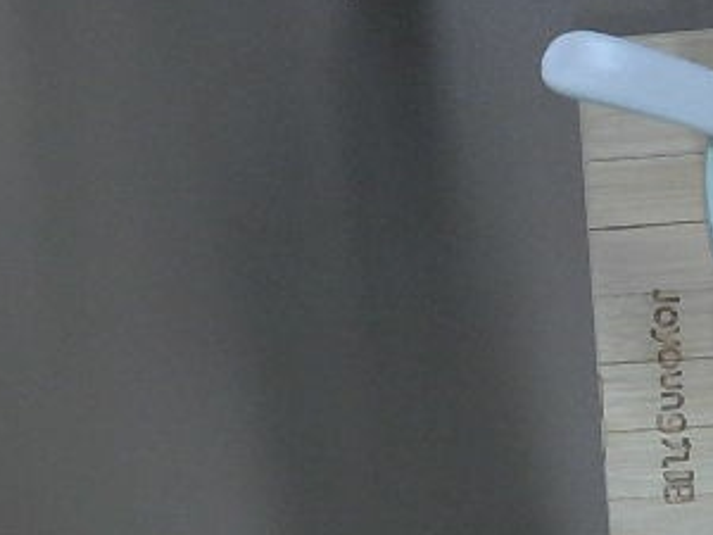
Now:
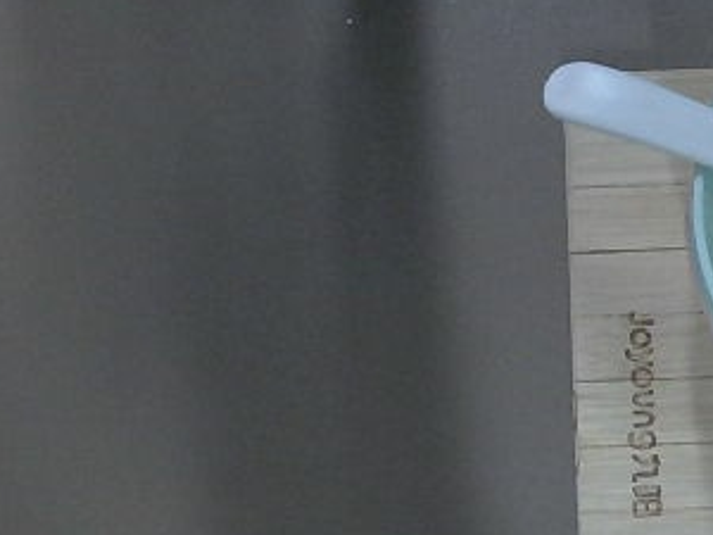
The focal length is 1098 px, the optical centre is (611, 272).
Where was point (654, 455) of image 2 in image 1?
[685, 438]
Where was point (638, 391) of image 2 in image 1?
[665, 372]
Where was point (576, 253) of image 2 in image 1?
[595, 229]
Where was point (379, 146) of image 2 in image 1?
[387, 125]
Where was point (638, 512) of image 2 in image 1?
[669, 498]
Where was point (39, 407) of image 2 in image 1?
[57, 407]
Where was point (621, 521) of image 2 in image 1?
[652, 508]
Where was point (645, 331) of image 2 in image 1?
[670, 309]
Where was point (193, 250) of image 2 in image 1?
[203, 241]
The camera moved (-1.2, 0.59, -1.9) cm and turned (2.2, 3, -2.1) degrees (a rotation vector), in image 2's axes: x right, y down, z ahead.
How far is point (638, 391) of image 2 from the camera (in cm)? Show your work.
Match in image 1: (665, 372)
Lens distortion: small
Corrected for the turn = (665, 372) rotated by (-2.2, -3, 2.1) degrees = (603, 415)
Disparity in x = 603 - 638 = -35 px
Pixels from centre = 603 - 611 = -8 px
Depth = (focal length × move right - pixels from centre × move ahead) / disparity = (1098 × (-1.2) - (-8) × (-1.9)) / (-35) = (-1317.6 - 15.2) / (-35) = -1332.8 / (-35) = 38.1 cm
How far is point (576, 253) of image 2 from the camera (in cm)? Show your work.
Match in image 1: (595, 229)
Lens distortion: small
Corrected for the turn = (595, 229) rotated by (-2.2, -3, 2.1) degrees = (538, 270)
Disparity in x = 538 - 576 = -38 px
Pixels from centre = 538 - 611 = -73 px
Depth = (focal length × move right - pixels from centre × move ahead) / disparity = (1098 × (-1.2) - (-73) × (-1.9)) / (-38) = (-1317.6 - 138.7) / (-38) = -1456.3 / (-38) = 38.3 cm
